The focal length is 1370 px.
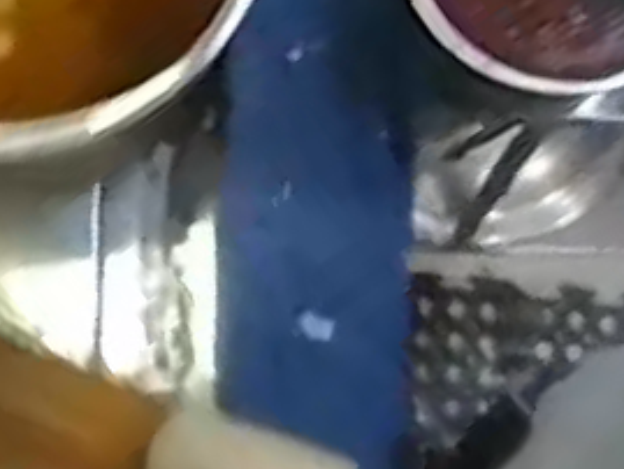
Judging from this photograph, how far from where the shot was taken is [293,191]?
0.723 meters

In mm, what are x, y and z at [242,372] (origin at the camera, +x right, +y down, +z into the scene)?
(-36, 70, 707)

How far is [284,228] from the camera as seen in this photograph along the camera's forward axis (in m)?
0.723

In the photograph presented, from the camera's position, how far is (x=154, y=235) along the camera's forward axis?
0.782 meters

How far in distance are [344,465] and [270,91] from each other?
197mm

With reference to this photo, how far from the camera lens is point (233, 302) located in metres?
0.719

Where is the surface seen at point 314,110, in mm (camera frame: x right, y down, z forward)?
(1, -65, 722)

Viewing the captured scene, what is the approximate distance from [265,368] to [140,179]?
0.143 metres

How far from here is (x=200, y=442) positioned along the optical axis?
0.641 meters

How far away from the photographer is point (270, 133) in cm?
72.4

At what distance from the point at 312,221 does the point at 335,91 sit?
69 mm

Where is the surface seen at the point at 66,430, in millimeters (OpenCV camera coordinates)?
(-118, 94, 657)

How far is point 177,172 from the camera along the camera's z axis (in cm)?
76.8

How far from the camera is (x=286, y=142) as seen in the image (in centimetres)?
72.3

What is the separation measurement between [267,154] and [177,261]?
0.102 m

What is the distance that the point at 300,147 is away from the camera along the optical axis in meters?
0.724

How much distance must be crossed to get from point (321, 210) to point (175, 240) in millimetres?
106

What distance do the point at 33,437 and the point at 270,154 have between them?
19.0 centimetres
